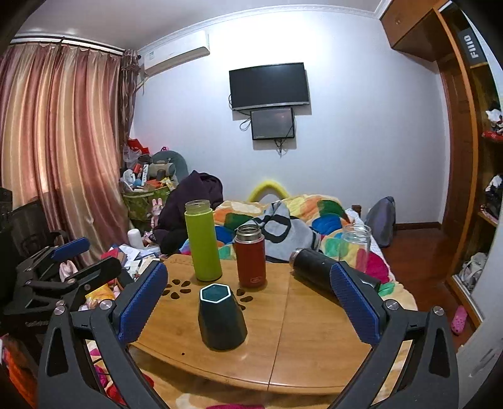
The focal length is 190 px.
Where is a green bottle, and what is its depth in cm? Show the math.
Position in the image: (200, 222)
Edges: (189, 242), (216, 238)
Apparent span = sqrt((216 - 189)^2 + (242 - 238)^2) = 27 px
True span ≈ 6.0 cm
Distance from the camera = focal length * true span / apparent span = 190 * 6.0 / 27 = 42.2 cm
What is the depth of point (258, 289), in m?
0.39
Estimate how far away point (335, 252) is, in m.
0.65
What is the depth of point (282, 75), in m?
1.49
